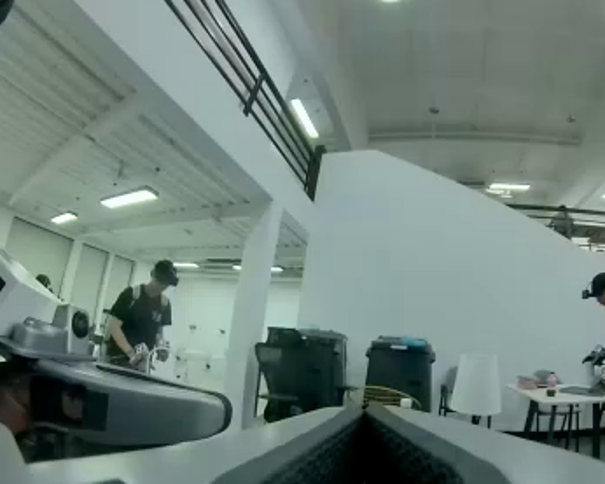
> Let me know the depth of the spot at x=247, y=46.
roughly 2.50 m
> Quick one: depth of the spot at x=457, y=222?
roughly 2.81 m
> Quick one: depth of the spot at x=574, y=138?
roughly 4.23 m
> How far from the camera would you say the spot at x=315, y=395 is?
roughly 2.02 m
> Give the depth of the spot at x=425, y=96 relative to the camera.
roughly 5.10 m
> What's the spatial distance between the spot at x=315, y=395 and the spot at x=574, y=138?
roughly 7.84 m
